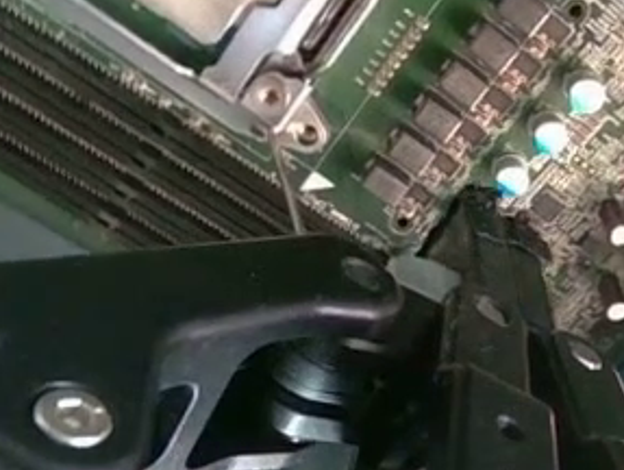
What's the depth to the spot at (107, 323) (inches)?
3
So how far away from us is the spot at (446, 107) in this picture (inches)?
8
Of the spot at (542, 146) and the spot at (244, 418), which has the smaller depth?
spot at (244, 418)
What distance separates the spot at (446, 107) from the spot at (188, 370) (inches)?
5
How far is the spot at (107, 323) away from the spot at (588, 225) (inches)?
6
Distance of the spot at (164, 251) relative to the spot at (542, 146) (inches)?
5
